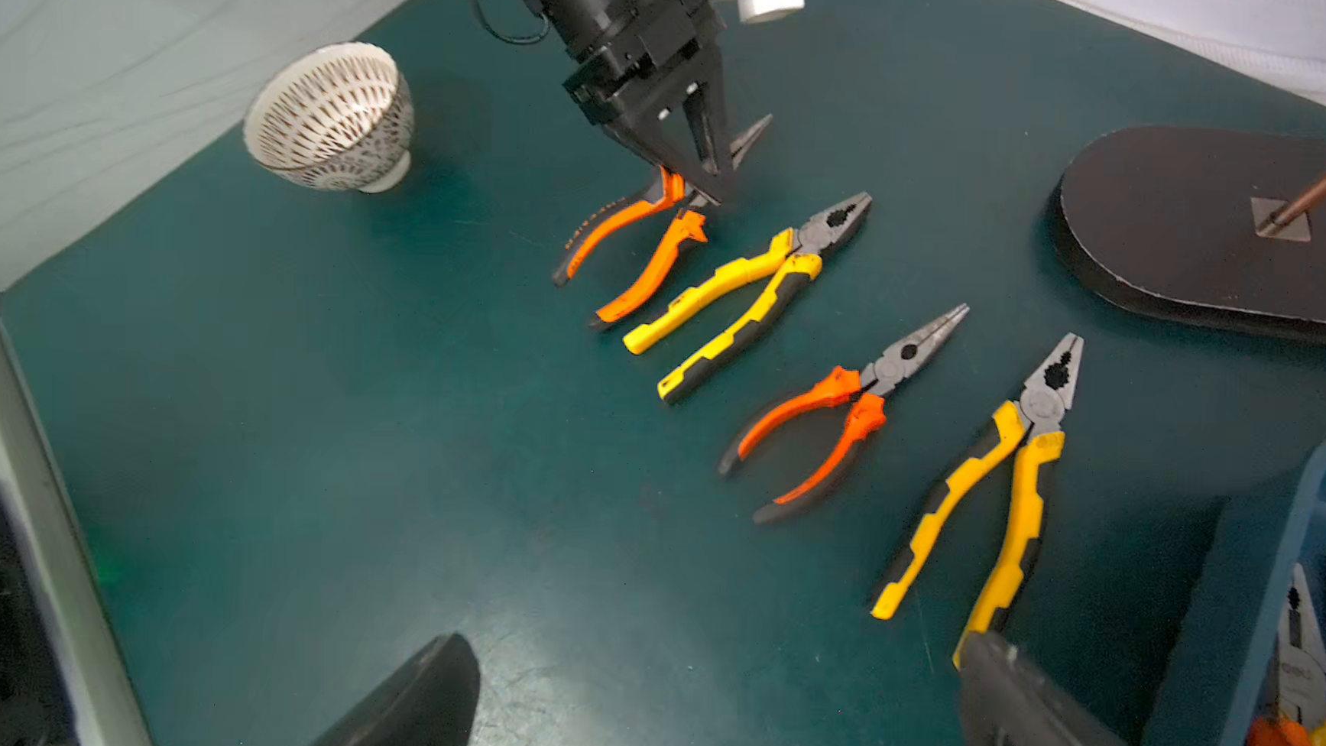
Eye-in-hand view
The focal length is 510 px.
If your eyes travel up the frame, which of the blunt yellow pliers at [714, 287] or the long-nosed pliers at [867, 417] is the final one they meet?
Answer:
The blunt yellow pliers
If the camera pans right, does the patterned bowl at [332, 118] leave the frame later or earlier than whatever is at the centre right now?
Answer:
Earlier
